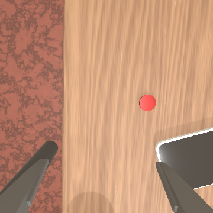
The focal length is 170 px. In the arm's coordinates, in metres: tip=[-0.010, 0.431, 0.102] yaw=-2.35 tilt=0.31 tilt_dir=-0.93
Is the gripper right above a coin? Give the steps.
Coin: pixel (147, 102)
Going straight down, the gripper lands at: (98, 133)
Gap right in the image ≈ 0.060 m
Gap up in the image ≈ 0.040 m
Image right, in the arm's axes = (cos(yaw), sin(yaw)) = (cos(-2.35), sin(-2.35)) = (-0.703, -0.711)
Image up, in the arm's axes = (-sin(yaw), cos(yaw)) = (0.711, -0.703)
Move = gap right × image right + gap up × image up = 0.060 × (-0.703, -0.711) + 0.040 × (0.711, -0.703) = (-0.014, -0.071) m
Target = tip + move = (-0.010, 0.431) + (-0.014, -0.071) = (-0.024, 0.360) m
Length of the move = √((-0.014)² + (-0.071)²) = 0.072 m
Lined up (within 0.02 m)? 0.072 ≥ 0.02, so no
